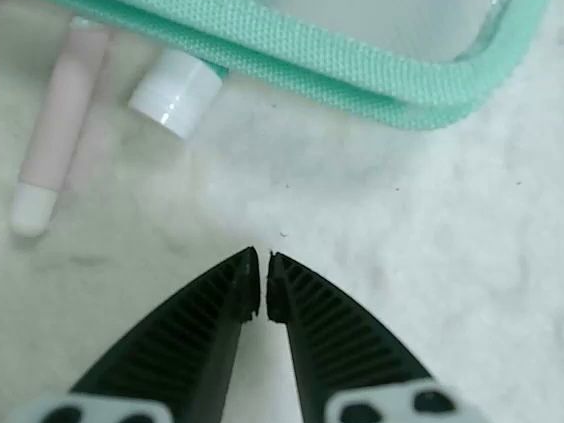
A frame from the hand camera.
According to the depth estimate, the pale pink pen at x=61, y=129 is 5.9 inches from the camera.
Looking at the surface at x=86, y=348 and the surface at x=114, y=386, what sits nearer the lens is the surface at x=114, y=386.
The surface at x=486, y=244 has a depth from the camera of 5.9 inches.
